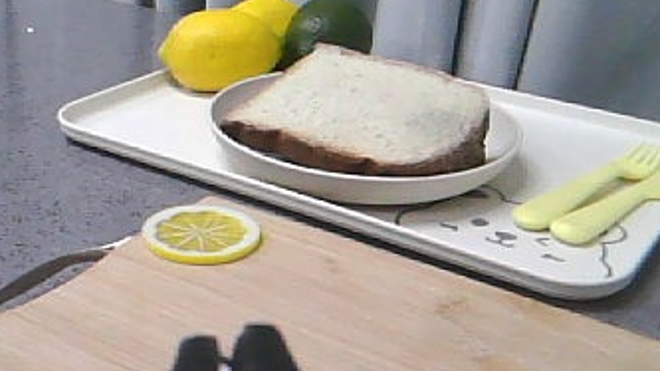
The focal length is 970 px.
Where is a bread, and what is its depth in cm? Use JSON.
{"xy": [349, 112], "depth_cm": 57.9}
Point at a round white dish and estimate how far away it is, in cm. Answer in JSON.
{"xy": [349, 189], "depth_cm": 53.6}
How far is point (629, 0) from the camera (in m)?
0.760
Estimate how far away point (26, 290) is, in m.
0.459
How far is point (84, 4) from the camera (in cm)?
99.9
